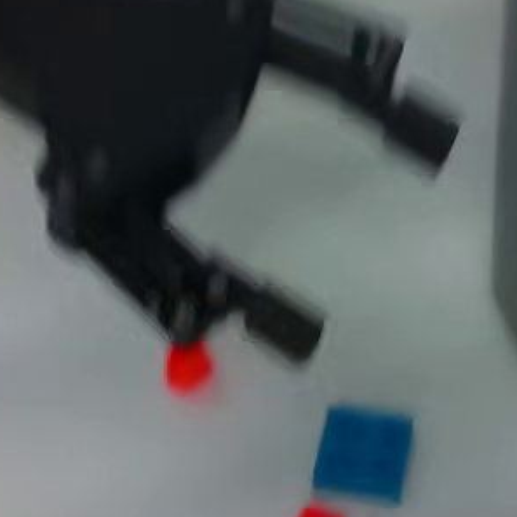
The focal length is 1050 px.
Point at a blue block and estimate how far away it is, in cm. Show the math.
Position in the image: (364, 444)
Opposite edges: (320, 445), (408, 461)
Size in the image = sqrt((408 - 320)**2 + (461 - 445)**2) = 89 px
Physical size ~ 3.1 cm
Distance = focal length * physical size / size in the image = 1050 * 3.1 / 89 = 36.6 cm
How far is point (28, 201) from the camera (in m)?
0.485
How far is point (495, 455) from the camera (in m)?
0.382
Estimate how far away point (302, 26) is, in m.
0.276
